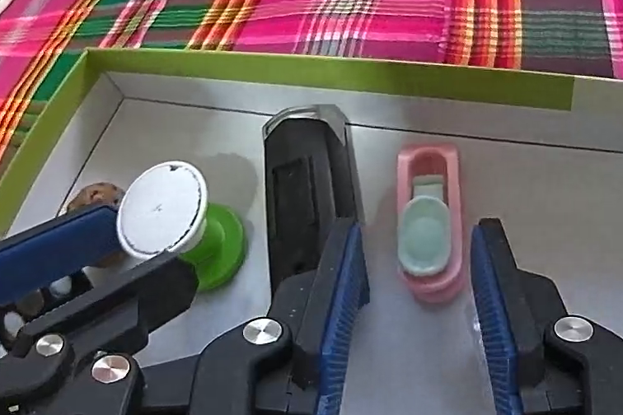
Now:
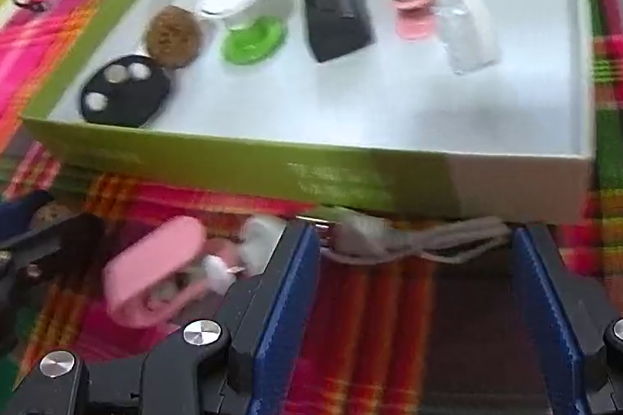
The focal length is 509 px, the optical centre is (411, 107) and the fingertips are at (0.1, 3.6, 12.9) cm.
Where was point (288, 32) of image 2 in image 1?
[251, 235]
